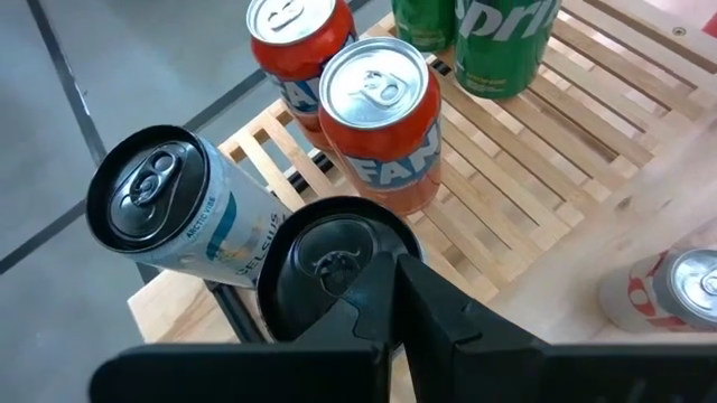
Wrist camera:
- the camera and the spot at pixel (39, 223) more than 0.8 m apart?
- Yes
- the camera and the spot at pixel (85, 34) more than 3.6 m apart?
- No
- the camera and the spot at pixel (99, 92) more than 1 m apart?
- Yes
